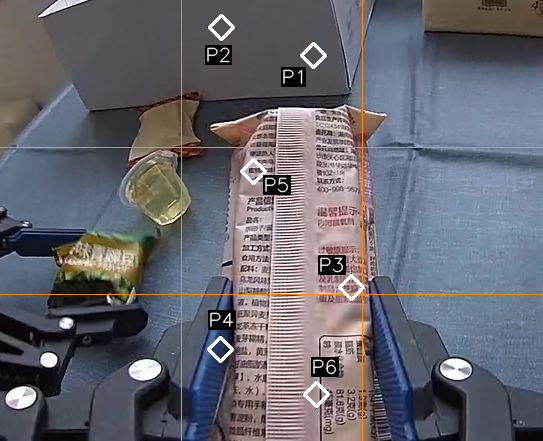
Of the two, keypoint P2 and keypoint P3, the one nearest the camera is keypoint P3.
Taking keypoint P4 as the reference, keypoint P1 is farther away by eight inches.
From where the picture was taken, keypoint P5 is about five inches away.
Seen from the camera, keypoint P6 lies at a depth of four inches.
